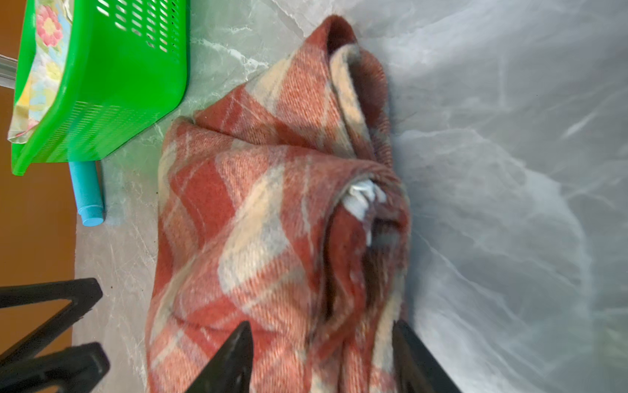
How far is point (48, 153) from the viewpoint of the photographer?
335 mm

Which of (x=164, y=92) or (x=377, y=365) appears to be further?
(x=164, y=92)

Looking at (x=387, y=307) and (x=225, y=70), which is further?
(x=225, y=70)

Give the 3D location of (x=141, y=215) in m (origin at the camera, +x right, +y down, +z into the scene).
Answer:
(-0.224, 0.022, 0.334)

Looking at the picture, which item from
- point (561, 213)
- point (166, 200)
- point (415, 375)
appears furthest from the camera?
point (166, 200)

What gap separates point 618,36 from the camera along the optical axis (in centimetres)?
8.6

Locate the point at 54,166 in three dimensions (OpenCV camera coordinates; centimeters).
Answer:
(-55.7, -6.2, 55.4)

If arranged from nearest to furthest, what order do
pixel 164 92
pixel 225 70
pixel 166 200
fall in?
1. pixel 166 200
2. pixel 225 70
3. pixel 164 92

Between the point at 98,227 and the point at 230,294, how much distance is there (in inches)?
18.52

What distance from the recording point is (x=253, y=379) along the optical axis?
0.12m

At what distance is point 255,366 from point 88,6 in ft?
0.81

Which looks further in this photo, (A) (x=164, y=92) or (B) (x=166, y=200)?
(A) (x=164, y=92)

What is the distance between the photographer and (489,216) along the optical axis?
108mm

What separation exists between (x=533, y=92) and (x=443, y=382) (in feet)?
0.36

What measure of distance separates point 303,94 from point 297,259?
0.271 ft

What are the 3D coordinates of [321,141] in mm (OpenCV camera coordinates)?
(4, -27, 128)

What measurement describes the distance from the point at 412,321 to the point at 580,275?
0.07 m

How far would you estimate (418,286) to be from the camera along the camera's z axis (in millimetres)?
125

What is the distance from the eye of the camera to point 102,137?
0.32 meters

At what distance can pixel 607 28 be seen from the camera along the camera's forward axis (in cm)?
8.8

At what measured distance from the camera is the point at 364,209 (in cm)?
9.1

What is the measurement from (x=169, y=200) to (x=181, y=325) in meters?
0.09

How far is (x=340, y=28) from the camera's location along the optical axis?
0.13 m
